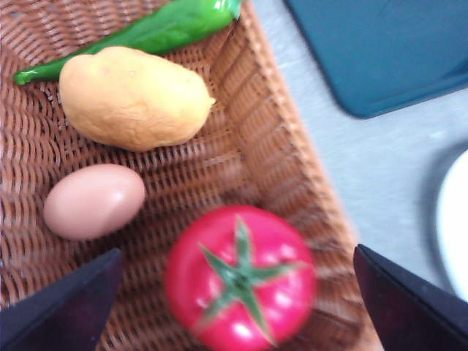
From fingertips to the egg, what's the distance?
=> Around 5 inches
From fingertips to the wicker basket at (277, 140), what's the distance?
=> Around 5 inches
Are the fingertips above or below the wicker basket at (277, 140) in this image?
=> Below
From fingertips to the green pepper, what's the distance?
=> Around 7 inches
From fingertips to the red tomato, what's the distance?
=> Around 2 inches
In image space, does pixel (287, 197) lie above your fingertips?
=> Yes
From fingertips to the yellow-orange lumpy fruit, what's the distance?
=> Around 5 inches
